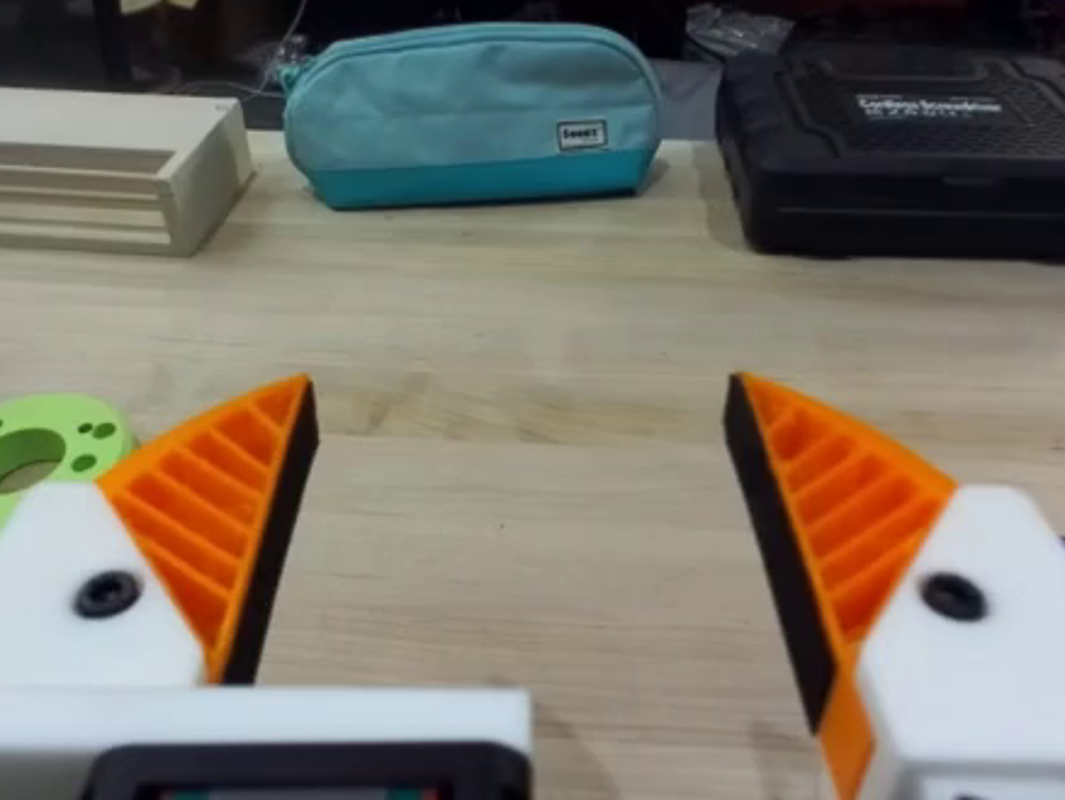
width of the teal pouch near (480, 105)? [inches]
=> ~4.2in
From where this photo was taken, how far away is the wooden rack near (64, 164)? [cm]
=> ~53.2cm
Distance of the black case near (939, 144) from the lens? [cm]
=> ~49.5cm
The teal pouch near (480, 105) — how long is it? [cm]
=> ~23.7cm
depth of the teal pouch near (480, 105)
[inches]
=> ~21.4in
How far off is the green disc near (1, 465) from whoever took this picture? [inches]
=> ~15.0in
